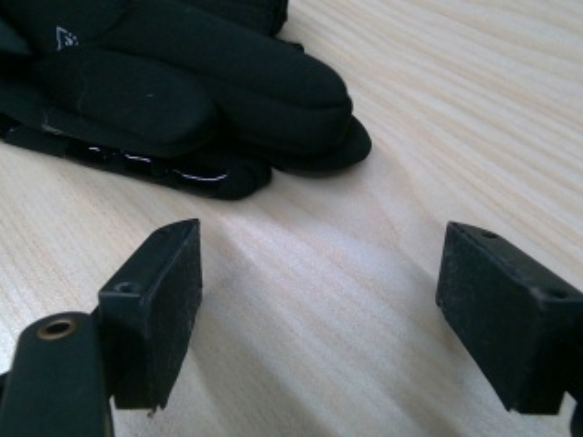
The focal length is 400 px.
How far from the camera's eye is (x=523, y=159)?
0.133m

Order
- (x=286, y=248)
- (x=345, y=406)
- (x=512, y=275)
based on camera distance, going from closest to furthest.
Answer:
(x=512, y=275)
(x=345, y=406)
(x=286, y=248)

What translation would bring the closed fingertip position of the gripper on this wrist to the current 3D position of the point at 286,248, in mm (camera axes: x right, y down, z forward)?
(-7, 2, 2)

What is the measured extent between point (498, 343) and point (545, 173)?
84 mm

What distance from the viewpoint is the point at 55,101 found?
117 mm

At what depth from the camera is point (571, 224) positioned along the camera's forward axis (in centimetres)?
12.1

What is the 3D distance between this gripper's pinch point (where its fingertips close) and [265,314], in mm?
24

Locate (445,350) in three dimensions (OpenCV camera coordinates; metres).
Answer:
(0.039, 0.033, 0.101)

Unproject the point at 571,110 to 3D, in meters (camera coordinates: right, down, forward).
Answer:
(0.102, -0.039, 0.145)

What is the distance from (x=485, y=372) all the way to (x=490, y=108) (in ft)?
0.345

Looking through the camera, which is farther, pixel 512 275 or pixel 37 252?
pixel 37 252

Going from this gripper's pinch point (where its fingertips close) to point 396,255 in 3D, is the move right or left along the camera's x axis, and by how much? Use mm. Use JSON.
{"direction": "right", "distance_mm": 24}

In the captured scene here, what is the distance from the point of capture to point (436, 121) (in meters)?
0.141

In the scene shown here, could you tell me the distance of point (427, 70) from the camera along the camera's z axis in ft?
0.509

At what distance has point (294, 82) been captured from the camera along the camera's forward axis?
11.5 cm

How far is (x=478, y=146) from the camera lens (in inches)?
5.34

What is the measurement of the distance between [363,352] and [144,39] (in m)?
0.108

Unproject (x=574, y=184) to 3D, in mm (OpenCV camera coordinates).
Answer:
(91, -11, 128)

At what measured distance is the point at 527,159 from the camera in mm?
133

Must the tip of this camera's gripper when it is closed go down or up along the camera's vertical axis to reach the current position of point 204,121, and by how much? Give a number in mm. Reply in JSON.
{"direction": "up", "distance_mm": 34}

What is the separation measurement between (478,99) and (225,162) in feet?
0.318

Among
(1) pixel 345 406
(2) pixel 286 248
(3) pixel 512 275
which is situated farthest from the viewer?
(2) pixel 286 248

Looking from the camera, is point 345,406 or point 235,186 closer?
point 345,406

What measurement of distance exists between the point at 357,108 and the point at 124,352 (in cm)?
11.3

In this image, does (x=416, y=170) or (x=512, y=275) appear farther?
(x=416, y=170)

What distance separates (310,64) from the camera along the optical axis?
11.6cm

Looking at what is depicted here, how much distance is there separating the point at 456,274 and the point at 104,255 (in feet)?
0.303
